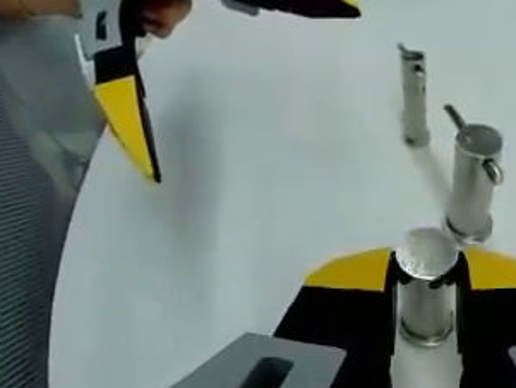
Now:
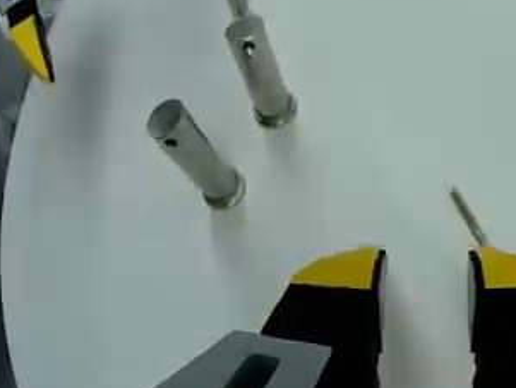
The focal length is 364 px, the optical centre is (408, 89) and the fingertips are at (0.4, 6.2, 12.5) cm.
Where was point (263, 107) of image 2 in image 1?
[458, 221]
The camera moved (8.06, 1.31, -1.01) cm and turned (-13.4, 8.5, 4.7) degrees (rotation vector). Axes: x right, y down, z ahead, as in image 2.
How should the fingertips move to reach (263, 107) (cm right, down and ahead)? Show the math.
In image 1: (458, 221)
Lens distortion: too large to triangulate
Depth by eye ~ 18.8 cm
Right of the camera ~ -8.0 cm
Down from the camera ~ 1.0 cm
Offset = (right, down, depth) - fingertips = (-8.0, 1.0, 18.8) - (0.4, 6.2, 12.5) = (-8.4, -5.2, 6.3) cm
Between the fingers? no
